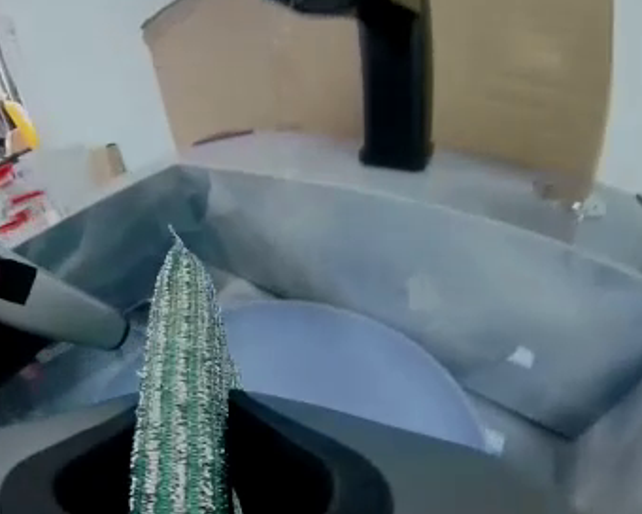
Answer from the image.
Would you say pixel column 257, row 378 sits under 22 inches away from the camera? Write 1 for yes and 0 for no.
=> 1
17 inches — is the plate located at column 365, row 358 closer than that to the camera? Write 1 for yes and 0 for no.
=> 1
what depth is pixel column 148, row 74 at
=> 17.0 inches
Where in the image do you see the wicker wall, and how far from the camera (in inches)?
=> No wicker wall visible
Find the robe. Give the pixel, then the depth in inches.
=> No robe in view
